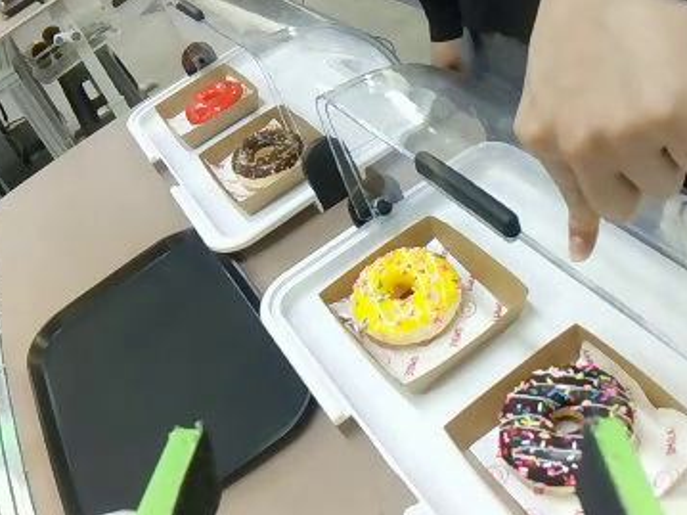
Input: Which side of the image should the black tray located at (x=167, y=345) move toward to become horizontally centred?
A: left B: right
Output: B
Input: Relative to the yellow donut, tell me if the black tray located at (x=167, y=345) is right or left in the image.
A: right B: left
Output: B
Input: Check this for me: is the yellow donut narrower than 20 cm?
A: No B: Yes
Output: B
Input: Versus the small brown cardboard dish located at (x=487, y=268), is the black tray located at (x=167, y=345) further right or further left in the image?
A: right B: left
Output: B
